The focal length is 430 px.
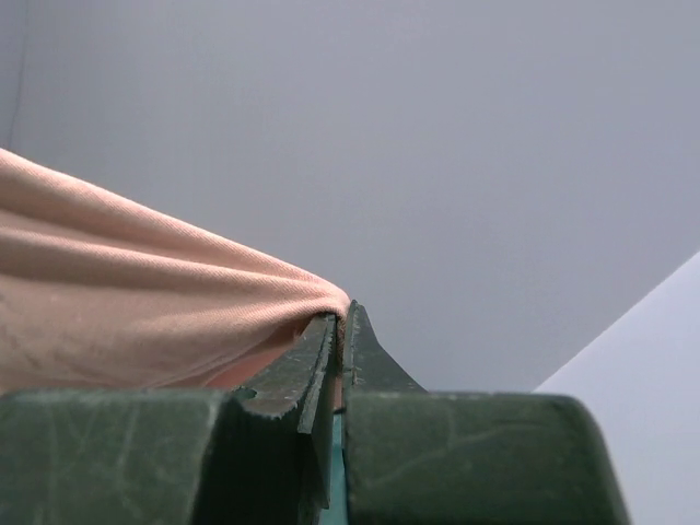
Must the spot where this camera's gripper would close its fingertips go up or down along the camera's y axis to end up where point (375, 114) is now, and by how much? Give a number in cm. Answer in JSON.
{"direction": "up", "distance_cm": 25.6}

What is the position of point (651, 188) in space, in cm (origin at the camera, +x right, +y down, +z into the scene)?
(42.2, -10.3, 61.5)

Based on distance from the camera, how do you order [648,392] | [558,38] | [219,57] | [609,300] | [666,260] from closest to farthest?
[648,392], [558,38], [666,260], [609,300], [219,57]

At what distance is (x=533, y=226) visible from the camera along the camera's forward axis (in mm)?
685

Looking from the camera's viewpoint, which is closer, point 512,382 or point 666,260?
point 666,260

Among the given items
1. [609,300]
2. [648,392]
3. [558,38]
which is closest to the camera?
[648,392]

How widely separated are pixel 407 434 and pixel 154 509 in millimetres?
18

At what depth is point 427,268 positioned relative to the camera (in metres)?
0.76

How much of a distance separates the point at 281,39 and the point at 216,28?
0.410 feet

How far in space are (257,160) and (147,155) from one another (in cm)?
25.0

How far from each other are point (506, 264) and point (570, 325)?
14.9 cm

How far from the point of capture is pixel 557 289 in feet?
2.31

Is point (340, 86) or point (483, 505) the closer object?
point (483, 505)

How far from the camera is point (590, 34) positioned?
57.8 cm

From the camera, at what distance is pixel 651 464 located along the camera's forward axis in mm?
453

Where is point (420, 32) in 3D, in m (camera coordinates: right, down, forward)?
(0.093, -0.342, 0.641)

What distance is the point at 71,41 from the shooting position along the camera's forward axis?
0.82 meters

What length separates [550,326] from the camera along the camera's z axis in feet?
2.39

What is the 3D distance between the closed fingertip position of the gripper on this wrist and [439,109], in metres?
0.59

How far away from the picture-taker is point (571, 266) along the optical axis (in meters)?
0.69

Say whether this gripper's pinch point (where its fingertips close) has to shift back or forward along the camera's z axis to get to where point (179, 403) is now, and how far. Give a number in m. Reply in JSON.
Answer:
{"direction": "back", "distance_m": 0.116}

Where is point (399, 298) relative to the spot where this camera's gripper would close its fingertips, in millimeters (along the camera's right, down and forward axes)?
(81, 51, 648)

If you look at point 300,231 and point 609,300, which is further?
point 300,231

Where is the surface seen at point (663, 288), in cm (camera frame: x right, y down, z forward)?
(44.7, 4.1, 62.5)

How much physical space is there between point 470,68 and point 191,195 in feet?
1.86

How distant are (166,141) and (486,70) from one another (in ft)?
1.96

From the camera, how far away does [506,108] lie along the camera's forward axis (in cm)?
63.9
